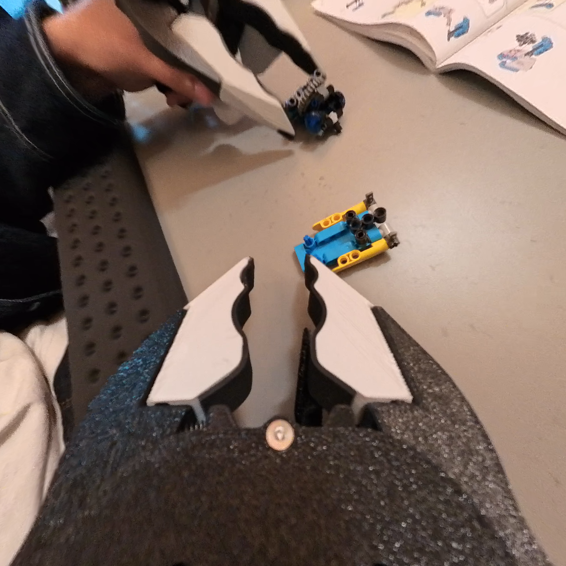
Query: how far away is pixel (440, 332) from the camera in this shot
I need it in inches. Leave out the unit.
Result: 5.5
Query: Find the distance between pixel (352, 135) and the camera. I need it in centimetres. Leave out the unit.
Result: 20.2
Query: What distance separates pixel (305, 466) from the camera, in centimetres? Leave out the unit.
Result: 4.7
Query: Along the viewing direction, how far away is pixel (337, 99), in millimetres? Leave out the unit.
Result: 196
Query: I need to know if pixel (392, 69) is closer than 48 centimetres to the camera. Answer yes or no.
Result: Yes.
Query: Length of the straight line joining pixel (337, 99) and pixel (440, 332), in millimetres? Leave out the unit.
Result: 195
